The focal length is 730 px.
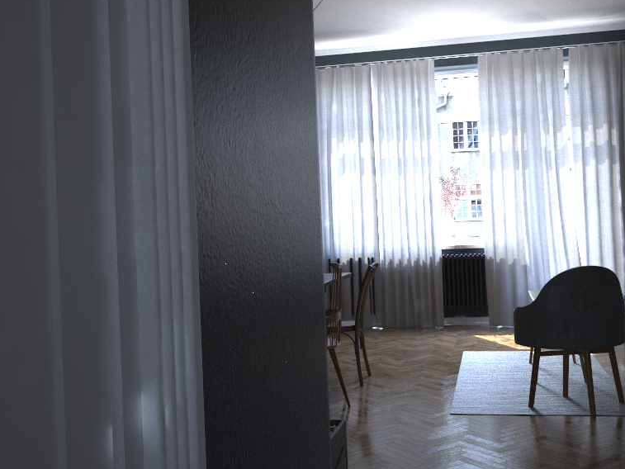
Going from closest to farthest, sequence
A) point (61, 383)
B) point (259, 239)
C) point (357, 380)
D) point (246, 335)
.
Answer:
point (61, 383)
point (246, 335)
point (259, 239)
point (357, 380)

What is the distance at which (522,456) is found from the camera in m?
3.30

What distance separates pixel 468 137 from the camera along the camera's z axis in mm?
7776

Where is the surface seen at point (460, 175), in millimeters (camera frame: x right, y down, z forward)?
(1539, -615, 7547)

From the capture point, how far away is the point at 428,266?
747cm

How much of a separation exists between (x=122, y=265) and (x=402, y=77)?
6.78 metres

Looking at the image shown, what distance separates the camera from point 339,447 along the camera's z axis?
2729mm

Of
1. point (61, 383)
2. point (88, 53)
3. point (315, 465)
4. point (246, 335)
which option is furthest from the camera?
point (315, 465)

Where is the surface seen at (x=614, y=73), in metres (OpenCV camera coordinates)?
(2.98, -1.58, 7.05)

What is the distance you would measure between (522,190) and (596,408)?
3583 mm

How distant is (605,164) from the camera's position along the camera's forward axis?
7081 millimetres

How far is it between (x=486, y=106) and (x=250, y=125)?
20.1ft

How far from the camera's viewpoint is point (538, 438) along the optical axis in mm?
3546

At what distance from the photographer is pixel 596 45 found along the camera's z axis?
23.2 feet

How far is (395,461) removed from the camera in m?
3.33

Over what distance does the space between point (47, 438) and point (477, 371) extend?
4.58 meters

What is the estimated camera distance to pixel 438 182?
7501 mm

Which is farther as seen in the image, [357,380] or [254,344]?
[357,380]

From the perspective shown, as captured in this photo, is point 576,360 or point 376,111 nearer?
point 576,360

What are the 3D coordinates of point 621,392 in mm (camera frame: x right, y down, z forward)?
(1767, 905, 4130)

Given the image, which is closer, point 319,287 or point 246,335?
point 246,335

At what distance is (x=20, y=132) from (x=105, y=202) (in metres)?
0.19

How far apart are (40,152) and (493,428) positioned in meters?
3.32
